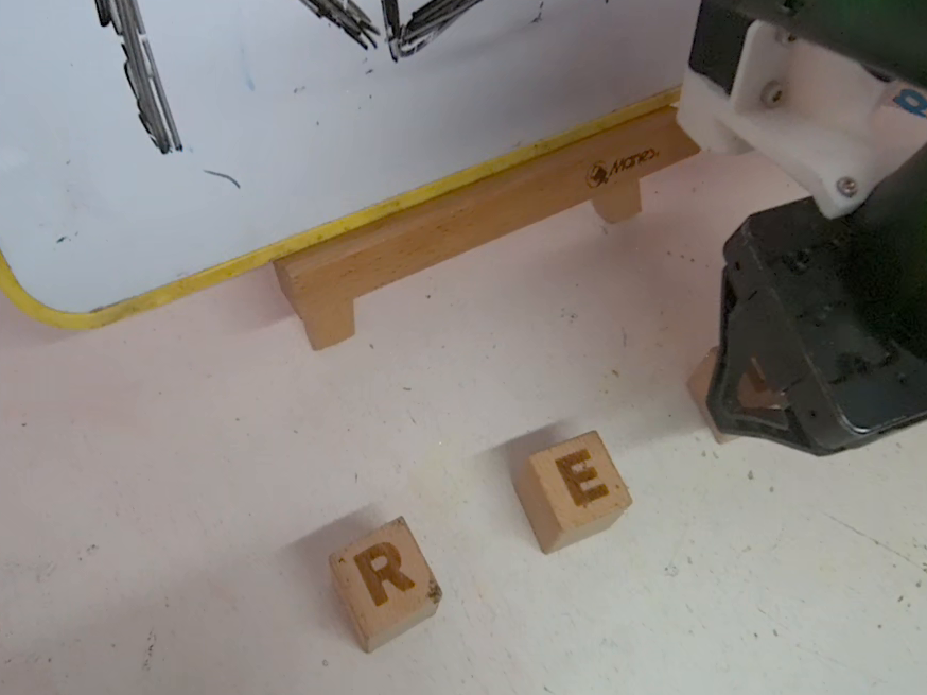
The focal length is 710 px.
Query: gripper aperture needed for the small light-wood cube @ (383,577), in millimeters? No need to be exact.
Result: 30
